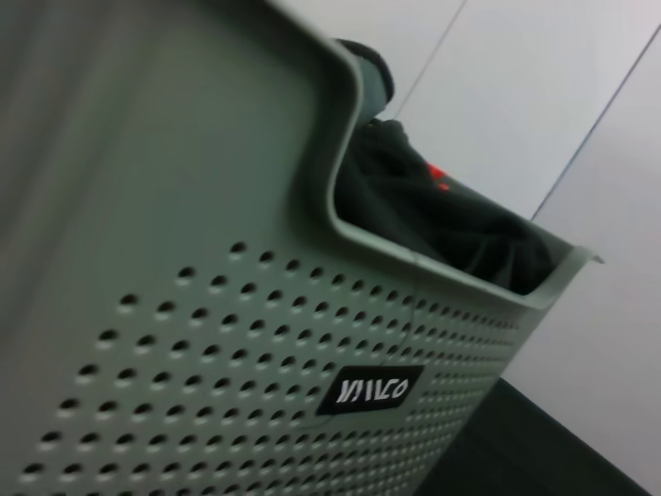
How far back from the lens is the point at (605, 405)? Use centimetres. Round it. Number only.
82
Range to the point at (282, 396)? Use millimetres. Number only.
200
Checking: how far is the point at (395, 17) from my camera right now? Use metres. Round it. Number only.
0.52
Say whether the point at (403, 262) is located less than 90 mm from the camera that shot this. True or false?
False.
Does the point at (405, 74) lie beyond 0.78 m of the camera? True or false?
False.
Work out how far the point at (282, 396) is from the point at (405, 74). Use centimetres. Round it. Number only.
43
